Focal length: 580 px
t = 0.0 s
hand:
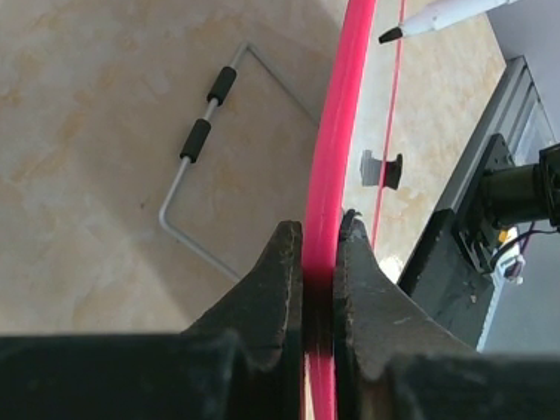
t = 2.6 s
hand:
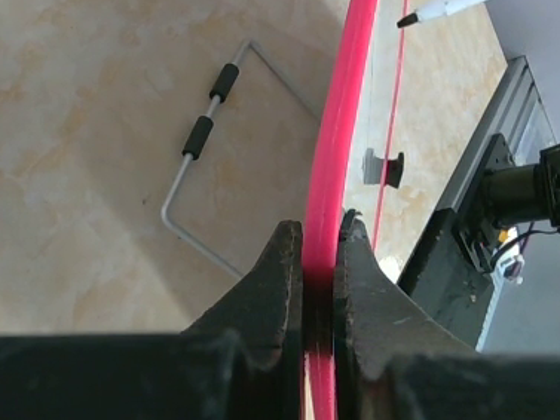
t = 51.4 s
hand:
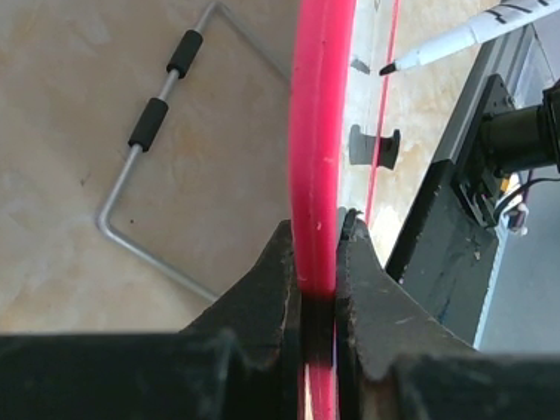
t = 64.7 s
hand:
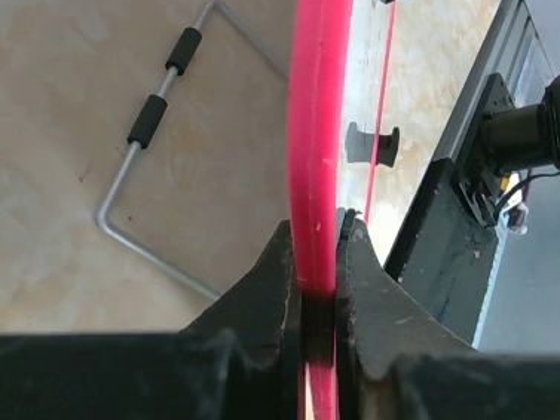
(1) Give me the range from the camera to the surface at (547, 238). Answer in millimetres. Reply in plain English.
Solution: 708 millimeters or so.
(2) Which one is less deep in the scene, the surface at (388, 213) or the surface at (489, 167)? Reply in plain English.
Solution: The surface at (388, 213), it seems.
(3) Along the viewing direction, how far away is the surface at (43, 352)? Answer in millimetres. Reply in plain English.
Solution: Maybe 39 millimeters.
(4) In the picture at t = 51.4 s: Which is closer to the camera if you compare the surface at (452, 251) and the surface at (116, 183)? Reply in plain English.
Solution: The surface at (116, 183).
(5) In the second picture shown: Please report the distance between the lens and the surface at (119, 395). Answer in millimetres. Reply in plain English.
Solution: Close to 41 millimeters.
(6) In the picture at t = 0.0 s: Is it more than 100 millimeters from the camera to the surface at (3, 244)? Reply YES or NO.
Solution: YES
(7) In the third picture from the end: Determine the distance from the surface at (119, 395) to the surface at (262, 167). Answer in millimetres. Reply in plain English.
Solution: roughly 342 millimeters
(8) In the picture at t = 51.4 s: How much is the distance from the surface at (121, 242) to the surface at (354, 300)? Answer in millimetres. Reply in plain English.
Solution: Roughly 193 millimeters in a straight line.
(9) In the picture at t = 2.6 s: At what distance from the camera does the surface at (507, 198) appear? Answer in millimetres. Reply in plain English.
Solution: Approximately 605 millimeters.
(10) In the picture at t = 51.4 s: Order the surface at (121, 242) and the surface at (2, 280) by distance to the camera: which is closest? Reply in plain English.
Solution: Should be the surface at (2, 280).
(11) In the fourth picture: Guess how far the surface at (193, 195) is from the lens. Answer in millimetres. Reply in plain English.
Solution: It's about 301 millimeters away.
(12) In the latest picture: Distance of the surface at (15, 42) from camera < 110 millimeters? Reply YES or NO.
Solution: NO
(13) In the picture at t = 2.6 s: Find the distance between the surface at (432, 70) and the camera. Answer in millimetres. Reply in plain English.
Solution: It's 600 millimeters away.
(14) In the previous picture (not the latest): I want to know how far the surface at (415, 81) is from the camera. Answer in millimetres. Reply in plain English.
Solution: 503 millimeters, roughly.
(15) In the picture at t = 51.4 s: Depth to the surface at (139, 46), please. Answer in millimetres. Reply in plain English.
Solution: Its depth is about 283 millimeters.
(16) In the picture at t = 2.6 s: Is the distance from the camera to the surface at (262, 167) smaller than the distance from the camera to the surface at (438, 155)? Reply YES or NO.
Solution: YES
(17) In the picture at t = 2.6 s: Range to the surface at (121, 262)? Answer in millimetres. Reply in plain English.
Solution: The surface at (121, 262) sits about 297 millimeters away.
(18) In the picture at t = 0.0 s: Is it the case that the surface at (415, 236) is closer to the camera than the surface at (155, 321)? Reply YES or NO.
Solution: NO
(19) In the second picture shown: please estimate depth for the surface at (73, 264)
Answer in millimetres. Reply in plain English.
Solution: Its depth is about 278 millimeters.
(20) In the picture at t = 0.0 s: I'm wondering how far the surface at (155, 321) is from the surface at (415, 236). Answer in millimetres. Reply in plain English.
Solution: That's roughly 287 millimeters.
